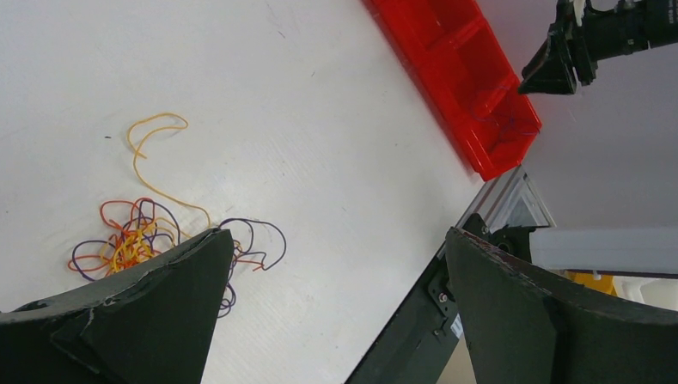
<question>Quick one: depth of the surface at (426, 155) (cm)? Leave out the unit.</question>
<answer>64</answer>
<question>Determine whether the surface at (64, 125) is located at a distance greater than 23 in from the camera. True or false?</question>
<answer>false</answer>
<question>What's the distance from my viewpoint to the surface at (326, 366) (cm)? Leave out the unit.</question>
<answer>47</answer>
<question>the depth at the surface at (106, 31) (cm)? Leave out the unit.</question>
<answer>39</answer>
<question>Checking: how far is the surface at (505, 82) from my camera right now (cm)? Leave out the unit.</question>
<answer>68</answer>
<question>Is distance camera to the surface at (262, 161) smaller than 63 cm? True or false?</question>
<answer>true</answer>
